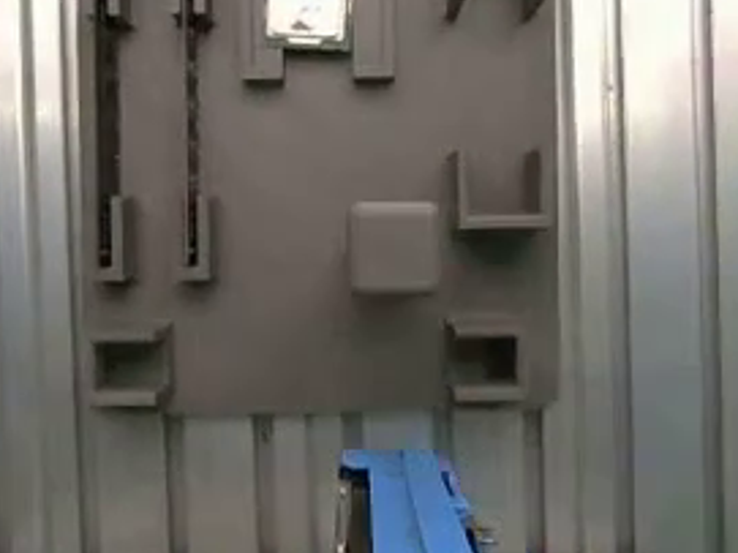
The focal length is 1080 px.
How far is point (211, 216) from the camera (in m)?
0.47
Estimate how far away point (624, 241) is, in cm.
47.7
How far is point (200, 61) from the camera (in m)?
0.47
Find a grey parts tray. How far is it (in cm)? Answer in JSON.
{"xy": [317, 91], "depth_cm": 46.7}
